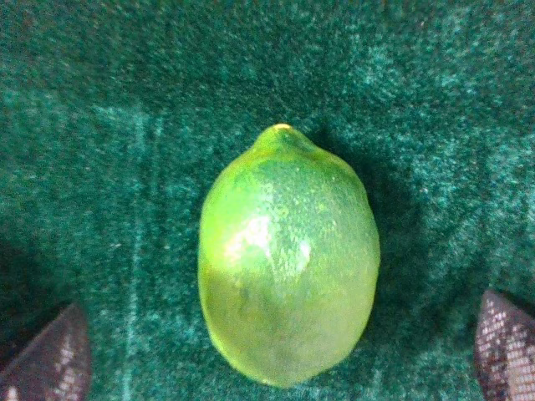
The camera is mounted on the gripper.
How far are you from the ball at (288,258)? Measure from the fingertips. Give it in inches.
1.2
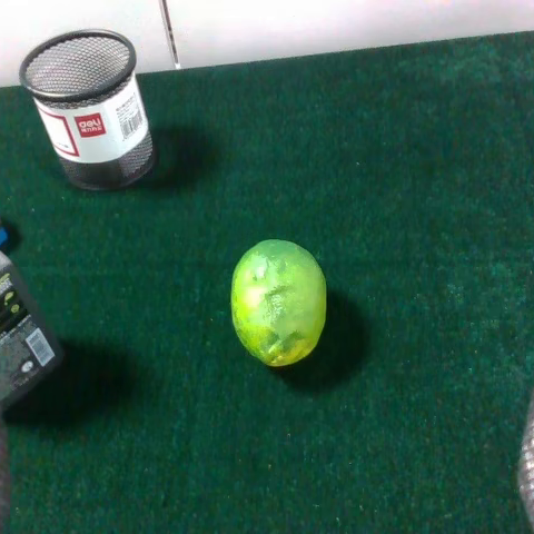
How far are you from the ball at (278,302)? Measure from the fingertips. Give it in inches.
10.8
